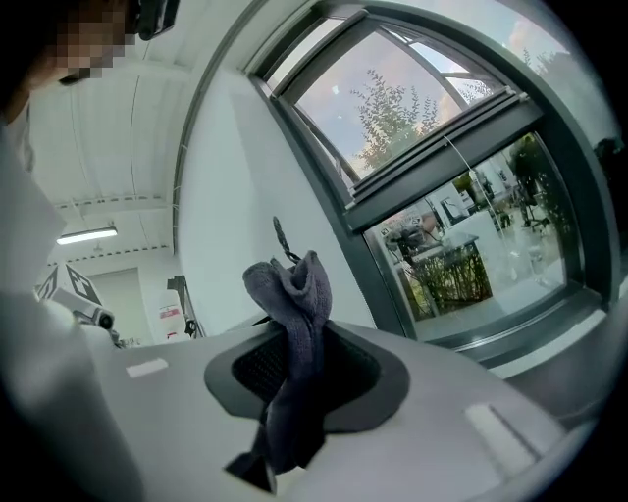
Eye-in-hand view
The estimated depth of point [273, 189] from the camera is 351 mm.
Comparing the cloth at [293, 293] with point [266, 168], the nearer to the camera is the cloth at [293, 293].
The Euclidean distance from the cloth at [293, 293] to point [266, 168] measures 384 mm.
Along the camera's viewing axis, point [312, 371] is 88 mm out.
